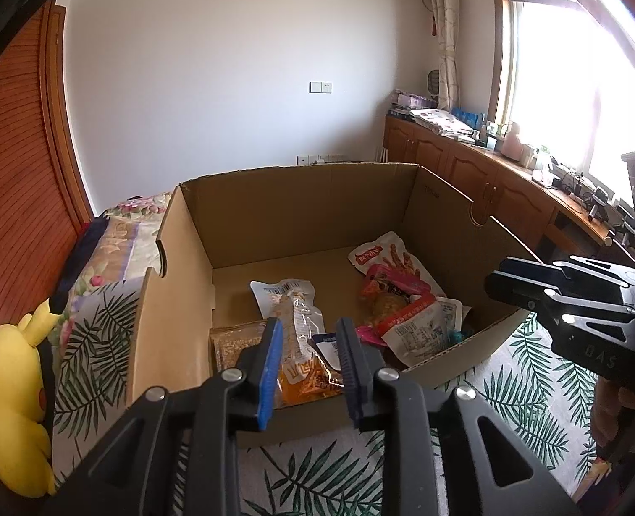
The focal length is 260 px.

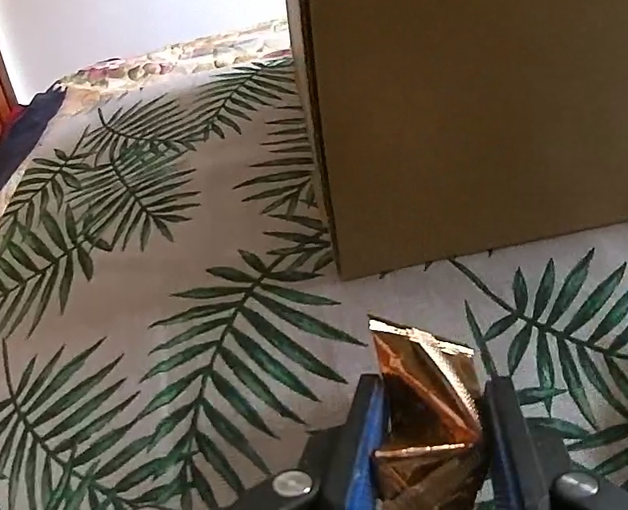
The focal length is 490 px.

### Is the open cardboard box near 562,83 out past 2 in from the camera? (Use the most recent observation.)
Yes.

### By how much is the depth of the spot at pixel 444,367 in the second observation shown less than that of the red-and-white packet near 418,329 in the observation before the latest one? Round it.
4 in.

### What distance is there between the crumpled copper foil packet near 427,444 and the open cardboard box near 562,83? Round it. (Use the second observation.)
4 in.

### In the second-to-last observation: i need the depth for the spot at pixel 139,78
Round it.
44 in.

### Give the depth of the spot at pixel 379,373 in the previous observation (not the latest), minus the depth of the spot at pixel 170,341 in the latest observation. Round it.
-4 in.

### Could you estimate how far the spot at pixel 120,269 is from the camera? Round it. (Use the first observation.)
24 in.

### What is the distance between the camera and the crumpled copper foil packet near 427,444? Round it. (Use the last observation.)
4 in.

